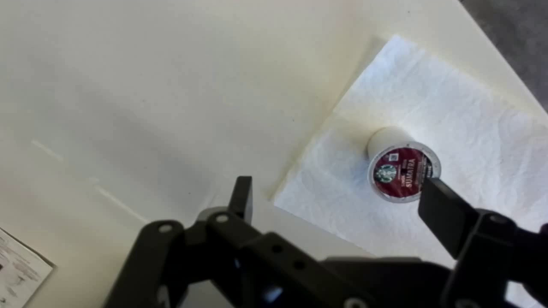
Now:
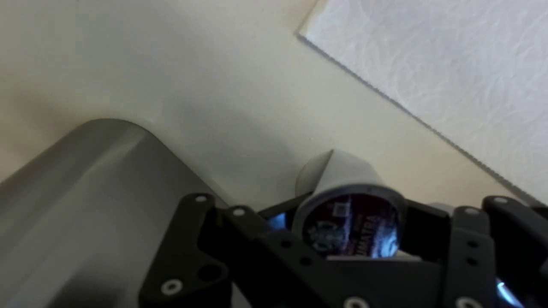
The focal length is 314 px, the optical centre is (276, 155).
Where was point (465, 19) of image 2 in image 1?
[362, 195]
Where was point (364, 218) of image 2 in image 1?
moved
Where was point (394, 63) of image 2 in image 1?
[324, 217]
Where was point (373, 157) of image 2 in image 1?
hidden
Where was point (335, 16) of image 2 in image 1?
[282, 196]
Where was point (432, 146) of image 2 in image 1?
hidden
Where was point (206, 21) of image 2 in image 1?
[209, 202]
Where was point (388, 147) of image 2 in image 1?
hidden
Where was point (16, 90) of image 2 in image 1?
[108, 237]
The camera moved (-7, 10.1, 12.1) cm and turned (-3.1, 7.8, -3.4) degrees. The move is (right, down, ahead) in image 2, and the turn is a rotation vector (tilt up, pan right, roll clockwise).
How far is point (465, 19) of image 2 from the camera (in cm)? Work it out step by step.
In image 1: (362, 195)
Lens distortion: small
With the camera's turn undone = (362, 195) rotated by (3.1, -7.8, 3.4) degrees = (315, 181)
Disparity in y = 181 − 19 = 162 px
Pixels from centre = 181 − 155 = 26 px
Depth = (focal length × move down − pixels from centre × move ahead) / disparity = (314 × 10.1 − 26 × 12.1) / 162 = (3171.4 − 314.6) / 162 = 2856.8 / 162 = 17.6 cm
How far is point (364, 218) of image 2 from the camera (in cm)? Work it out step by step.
In image 1: it moved, so can't triangulate
Estimated depth ≈ 13.5 cm
